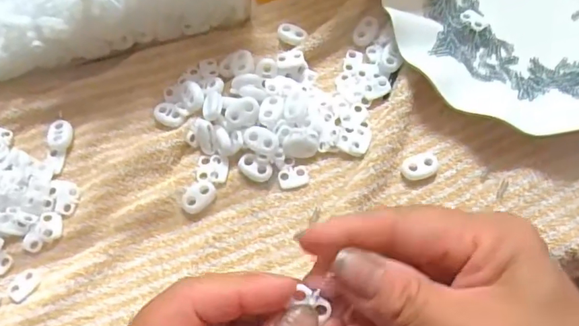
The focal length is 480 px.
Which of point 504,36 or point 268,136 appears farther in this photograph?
point 504,36

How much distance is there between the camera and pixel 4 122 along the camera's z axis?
327 mm

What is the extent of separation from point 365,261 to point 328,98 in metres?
0.162

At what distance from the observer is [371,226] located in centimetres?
18.6

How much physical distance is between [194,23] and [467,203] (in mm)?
213

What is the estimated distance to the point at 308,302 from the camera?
0.615ft

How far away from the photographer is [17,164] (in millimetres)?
311

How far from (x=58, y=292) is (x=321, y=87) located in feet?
0.674

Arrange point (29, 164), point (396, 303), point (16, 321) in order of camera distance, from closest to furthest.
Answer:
point (396, 303) → point (16, 321) → point (29, 164)

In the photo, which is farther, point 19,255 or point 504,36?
point 504,36

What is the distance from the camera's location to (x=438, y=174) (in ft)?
0.986

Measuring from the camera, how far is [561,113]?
29.8 centimetres

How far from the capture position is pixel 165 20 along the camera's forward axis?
1.047 ft

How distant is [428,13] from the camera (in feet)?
1.097

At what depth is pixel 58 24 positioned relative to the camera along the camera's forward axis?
29.8cm

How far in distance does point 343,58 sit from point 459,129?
0.303 ft

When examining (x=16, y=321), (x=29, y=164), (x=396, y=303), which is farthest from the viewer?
(x=29, y=164)

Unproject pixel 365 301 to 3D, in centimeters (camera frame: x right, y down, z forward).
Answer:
(2.8, 5.0, 17.4)

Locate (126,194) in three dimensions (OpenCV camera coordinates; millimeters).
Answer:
(-103, 20, 305)

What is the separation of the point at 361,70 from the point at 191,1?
0.396 ft

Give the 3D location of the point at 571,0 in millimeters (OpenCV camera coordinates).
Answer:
(200, -115, 342)

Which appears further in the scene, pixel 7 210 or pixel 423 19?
pixel 423 19
